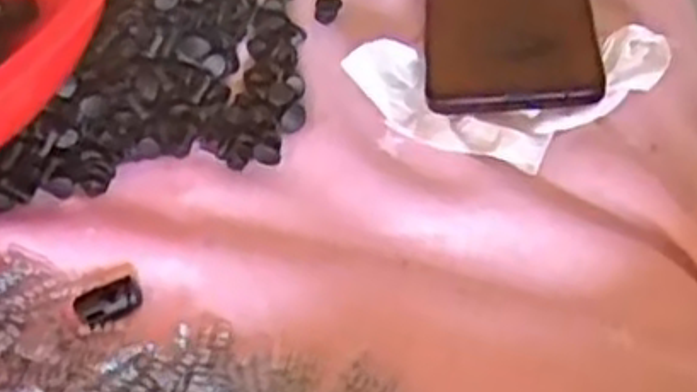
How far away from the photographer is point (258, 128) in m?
0.439

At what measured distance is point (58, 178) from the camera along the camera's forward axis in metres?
0.436

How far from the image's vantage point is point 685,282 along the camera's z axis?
36.7cm

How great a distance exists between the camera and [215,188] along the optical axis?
1.404 feet

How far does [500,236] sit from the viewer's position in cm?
38.9

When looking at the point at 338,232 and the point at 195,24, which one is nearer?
the point at 338,232

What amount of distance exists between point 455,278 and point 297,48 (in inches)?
5.80

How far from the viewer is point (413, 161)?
42.0 centimetres

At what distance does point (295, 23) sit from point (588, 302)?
201 mm

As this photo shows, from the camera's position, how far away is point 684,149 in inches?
16.33

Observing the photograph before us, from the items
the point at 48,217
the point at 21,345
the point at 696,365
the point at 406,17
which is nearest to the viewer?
the point at 696,365

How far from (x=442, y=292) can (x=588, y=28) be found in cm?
14.1

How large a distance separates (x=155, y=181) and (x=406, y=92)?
110 millimetres

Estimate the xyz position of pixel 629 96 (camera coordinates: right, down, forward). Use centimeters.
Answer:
(11.8, -4.2, 42.2)

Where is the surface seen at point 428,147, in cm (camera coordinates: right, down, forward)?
(3.3, -2.0, 42.0)

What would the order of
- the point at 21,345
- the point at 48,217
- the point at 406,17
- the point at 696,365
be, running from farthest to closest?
the point at 406,17
the point at 48,217
the point at 21,345
the point at 696,365

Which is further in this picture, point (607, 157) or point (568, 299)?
point (607, 157)

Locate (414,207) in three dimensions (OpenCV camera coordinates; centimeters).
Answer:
(2.6, 0.4, 40.4)

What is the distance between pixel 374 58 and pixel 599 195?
115 mm

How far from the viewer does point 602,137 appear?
416 millimetres

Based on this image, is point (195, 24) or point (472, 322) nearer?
point (472, 322)

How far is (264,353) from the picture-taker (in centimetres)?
37.7

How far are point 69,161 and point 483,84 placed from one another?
0.172m
